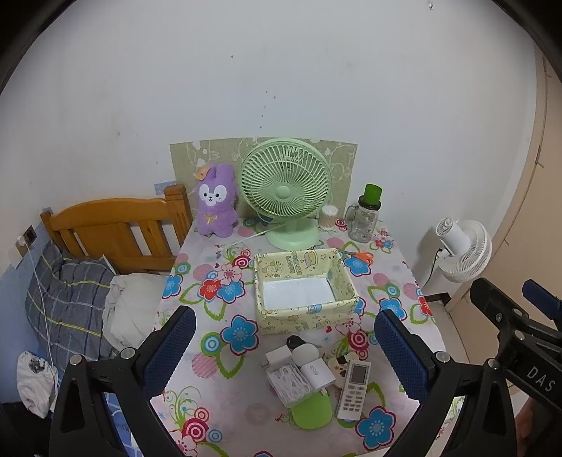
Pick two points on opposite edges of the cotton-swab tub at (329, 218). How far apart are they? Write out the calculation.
Physical size ≈ 8.6 cm
Opposite edges: (327, 230), (329, 205)
Size in pixels = √((329 - 327)² + (230 - 205)²) = 25 px
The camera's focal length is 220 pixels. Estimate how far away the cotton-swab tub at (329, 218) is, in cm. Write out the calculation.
Distance from the camera = focal length · physical size / size in pixels = 220 · 8.6 / 25 = 75.7 cm
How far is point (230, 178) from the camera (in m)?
0.62
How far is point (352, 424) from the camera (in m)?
0.28
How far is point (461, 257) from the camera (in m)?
0.67
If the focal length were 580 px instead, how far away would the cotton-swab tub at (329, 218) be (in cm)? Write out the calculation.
Distance from the camera = focal length · physical size / size in pixels = 580 · 8.6 / 25 = 199.5 cm
